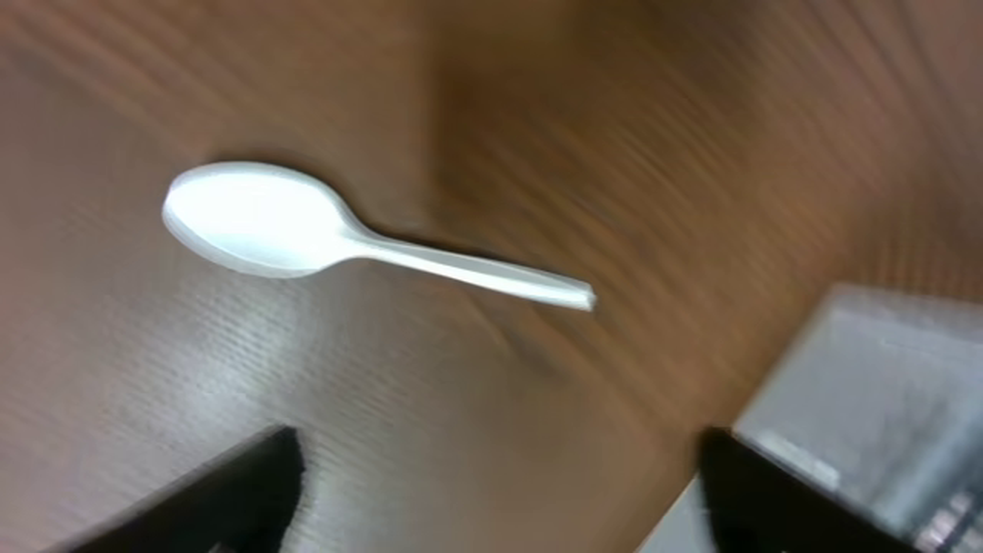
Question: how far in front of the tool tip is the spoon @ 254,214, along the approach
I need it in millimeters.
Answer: It's 102 millimeters.

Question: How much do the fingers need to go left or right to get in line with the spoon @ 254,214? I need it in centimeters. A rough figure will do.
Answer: Approximately 9 centimeters left.

